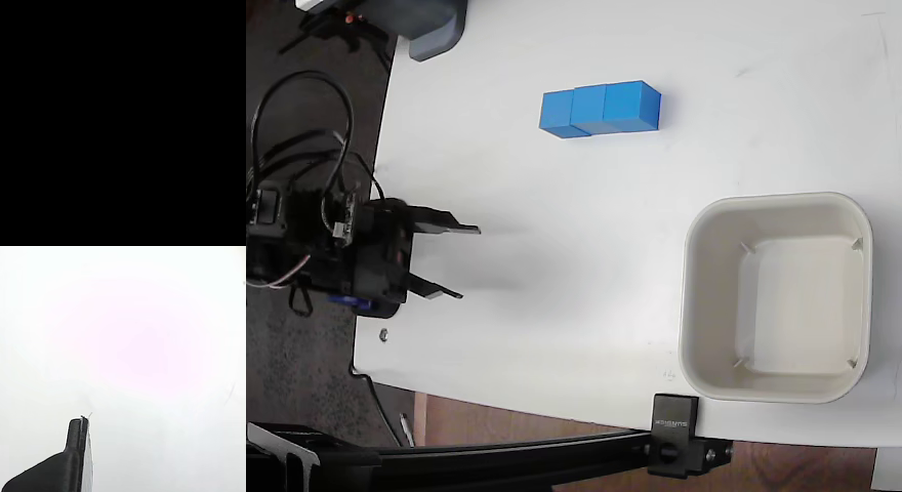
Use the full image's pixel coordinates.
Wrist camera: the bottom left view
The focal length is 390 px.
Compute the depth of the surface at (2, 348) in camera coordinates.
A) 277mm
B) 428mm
A

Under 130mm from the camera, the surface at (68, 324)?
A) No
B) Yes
A

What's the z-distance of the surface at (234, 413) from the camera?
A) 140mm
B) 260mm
B

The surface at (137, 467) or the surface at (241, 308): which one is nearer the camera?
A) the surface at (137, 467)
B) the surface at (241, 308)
A

